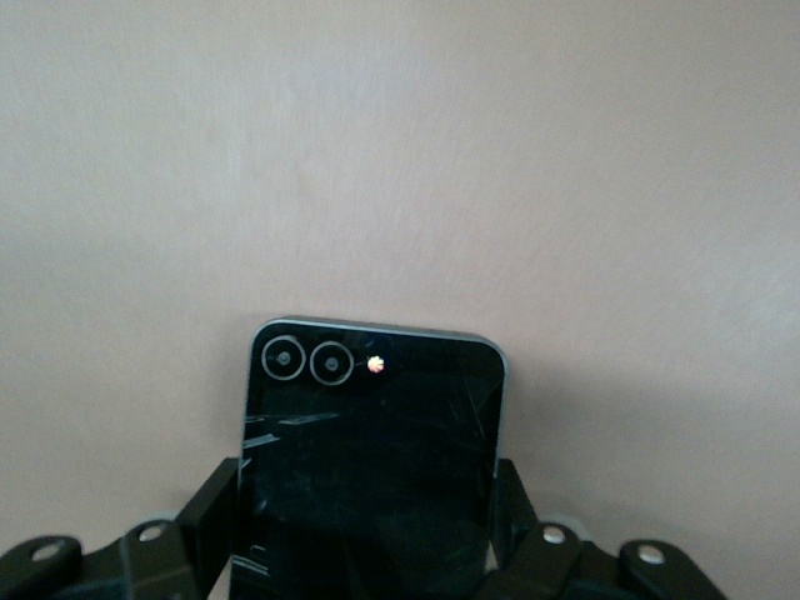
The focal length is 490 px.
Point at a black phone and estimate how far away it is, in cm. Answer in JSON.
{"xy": [368, 463], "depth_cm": 14.0}
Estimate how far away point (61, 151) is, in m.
0.156
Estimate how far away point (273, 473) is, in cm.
13.9
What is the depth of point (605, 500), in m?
0.156
